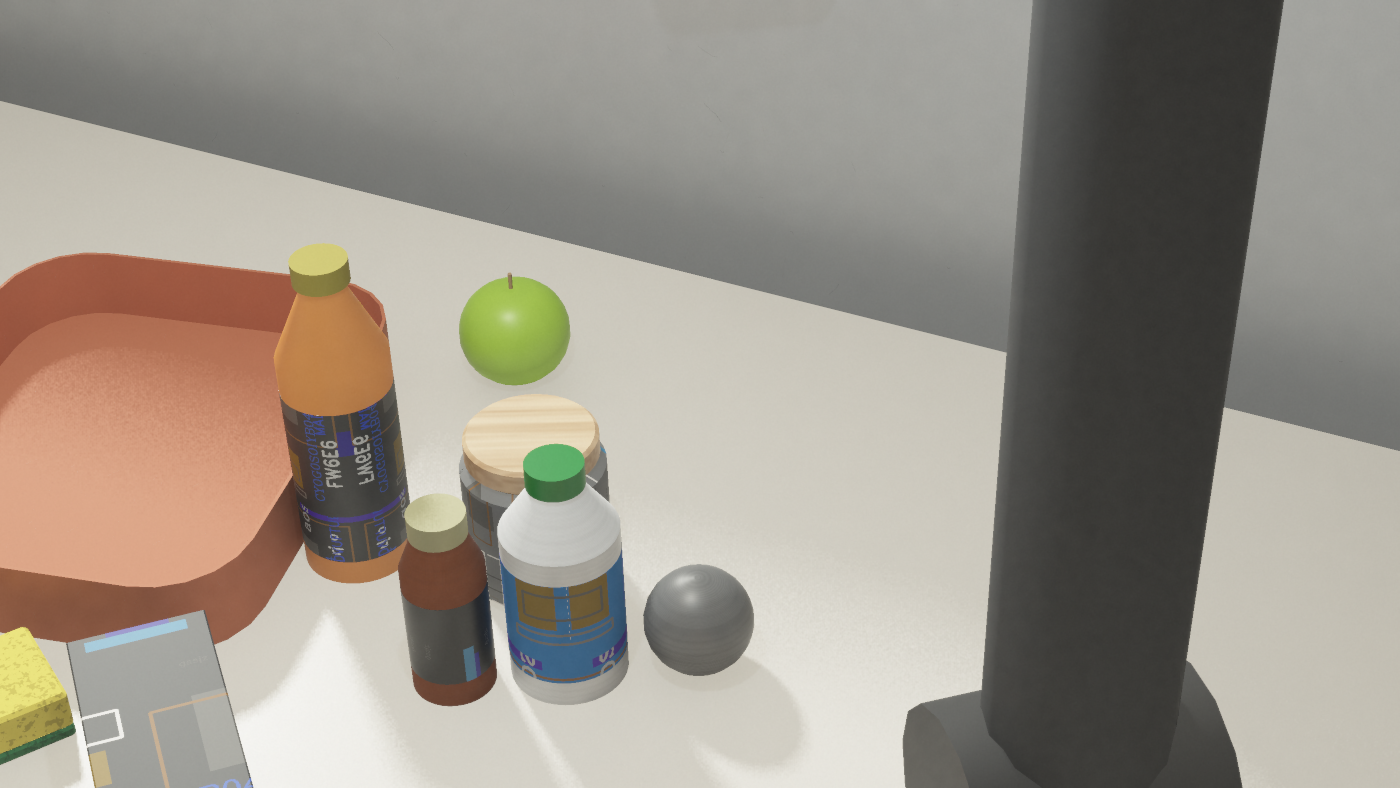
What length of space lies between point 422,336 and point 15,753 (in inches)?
15.78

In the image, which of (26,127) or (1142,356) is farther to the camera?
(26,127)

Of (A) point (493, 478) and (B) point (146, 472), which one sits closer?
(A) point (493, 478)

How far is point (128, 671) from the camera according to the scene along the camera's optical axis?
110.9cm

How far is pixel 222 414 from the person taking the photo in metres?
1.382

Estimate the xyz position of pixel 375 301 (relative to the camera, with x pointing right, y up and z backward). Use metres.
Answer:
(-0.195, 0.056, -1.396)

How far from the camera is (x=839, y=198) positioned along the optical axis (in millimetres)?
1495

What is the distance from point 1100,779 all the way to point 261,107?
0.976m

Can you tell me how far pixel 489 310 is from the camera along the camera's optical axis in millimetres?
1367

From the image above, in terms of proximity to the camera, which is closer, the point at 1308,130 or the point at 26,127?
the point at 1308,130

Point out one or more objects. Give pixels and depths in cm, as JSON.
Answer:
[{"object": "ball", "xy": [698, 620], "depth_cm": 115.6}, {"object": "tray", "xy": [143, 444], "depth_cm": 136.0}]

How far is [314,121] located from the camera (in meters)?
1.671

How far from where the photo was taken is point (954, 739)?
36.97 inches

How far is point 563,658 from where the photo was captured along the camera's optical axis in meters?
1.158

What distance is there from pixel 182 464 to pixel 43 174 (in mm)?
376

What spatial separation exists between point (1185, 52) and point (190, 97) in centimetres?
113.3

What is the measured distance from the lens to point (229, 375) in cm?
141.4

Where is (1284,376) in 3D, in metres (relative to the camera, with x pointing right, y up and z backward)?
(0.357, 0.011, -1.415)
